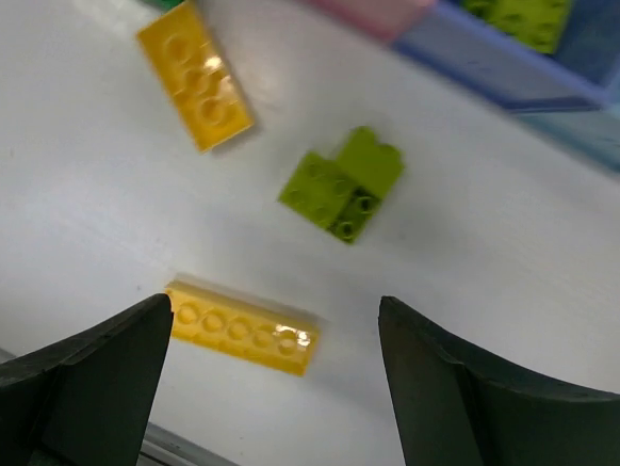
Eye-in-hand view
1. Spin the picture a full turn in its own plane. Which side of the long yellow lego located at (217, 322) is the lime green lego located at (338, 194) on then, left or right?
right
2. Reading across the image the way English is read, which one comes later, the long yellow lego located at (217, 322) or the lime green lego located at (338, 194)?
the lime green lego
